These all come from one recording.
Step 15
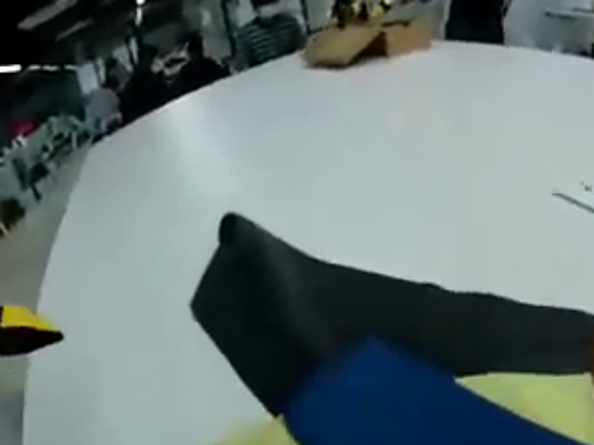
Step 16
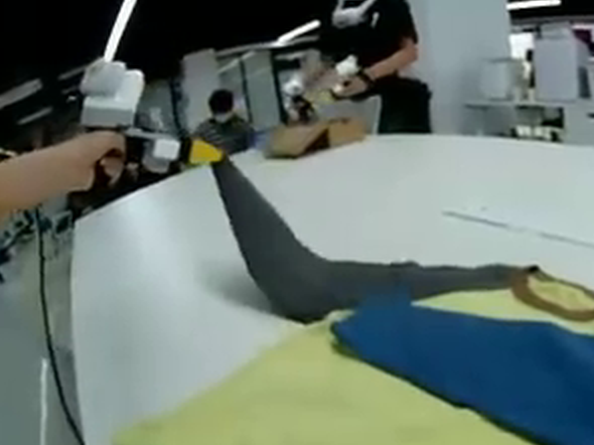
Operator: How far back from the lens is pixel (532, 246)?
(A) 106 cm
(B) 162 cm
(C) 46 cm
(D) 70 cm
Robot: C
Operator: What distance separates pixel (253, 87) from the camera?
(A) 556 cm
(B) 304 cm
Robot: A
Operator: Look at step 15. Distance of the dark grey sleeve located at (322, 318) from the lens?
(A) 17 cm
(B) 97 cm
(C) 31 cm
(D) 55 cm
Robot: C
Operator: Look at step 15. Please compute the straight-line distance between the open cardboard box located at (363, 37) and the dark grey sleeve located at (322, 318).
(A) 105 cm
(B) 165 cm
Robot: A
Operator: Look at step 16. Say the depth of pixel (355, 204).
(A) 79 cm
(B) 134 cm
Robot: A
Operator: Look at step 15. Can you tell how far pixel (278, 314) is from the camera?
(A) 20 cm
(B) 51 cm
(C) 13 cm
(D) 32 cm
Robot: D
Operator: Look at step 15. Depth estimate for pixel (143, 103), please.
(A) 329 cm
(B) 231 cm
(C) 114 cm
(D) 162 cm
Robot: A
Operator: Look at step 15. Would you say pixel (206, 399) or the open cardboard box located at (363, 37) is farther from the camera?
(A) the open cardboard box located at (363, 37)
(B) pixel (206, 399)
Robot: A
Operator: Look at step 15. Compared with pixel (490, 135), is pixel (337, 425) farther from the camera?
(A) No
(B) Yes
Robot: A
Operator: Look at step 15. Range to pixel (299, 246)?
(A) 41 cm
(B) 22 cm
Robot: A
